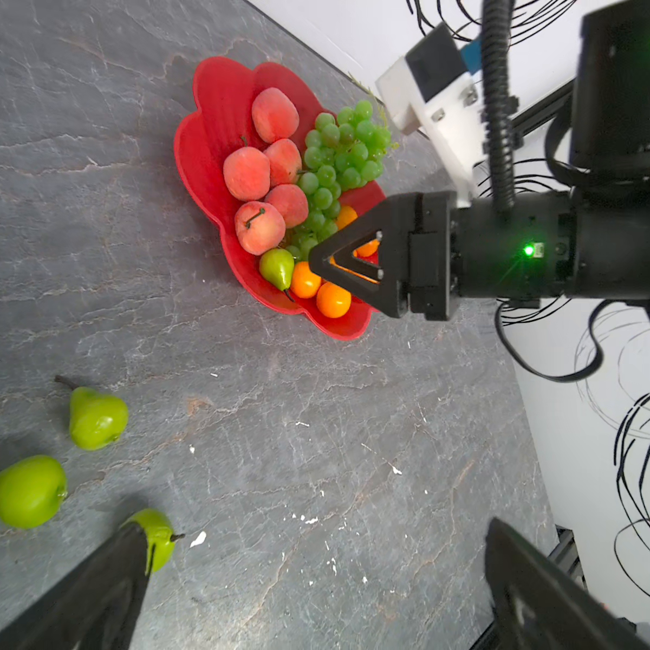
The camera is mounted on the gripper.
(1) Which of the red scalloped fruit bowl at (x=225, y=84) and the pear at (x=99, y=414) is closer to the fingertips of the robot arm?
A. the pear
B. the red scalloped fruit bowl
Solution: A. the pear
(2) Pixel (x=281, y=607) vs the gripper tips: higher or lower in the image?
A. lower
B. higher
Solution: A. lower
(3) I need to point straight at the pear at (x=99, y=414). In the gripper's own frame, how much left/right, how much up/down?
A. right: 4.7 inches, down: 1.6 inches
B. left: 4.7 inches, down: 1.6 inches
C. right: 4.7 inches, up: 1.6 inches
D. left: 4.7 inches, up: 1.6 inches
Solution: B. left: 4.7 inches, down: 1.6 inches
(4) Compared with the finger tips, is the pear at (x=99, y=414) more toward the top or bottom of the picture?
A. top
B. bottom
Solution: A. top
